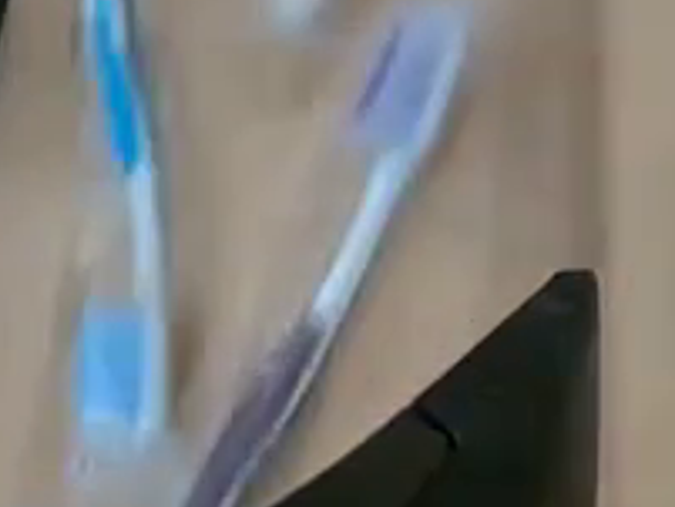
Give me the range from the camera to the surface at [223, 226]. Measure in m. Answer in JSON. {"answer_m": 0.253}
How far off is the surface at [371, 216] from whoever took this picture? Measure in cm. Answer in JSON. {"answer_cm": 22.3}
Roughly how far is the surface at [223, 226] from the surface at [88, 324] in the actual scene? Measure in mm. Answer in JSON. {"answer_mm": 34}
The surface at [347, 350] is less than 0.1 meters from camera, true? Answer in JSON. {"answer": false}
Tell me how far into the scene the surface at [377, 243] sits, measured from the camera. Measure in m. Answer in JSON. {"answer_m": 0.226}
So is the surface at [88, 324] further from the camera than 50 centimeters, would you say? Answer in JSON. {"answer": false}
